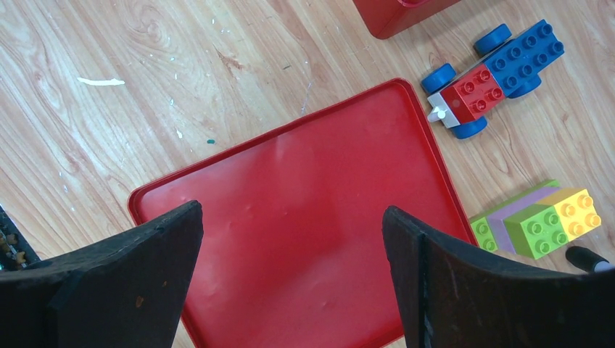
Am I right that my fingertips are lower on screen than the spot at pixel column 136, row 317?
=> no
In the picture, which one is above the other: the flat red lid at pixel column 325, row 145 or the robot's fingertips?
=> the flat red lid at pixel column 325, row 145
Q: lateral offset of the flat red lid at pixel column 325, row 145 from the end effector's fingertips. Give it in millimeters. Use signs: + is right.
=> +24
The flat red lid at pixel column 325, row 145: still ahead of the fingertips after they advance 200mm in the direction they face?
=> no
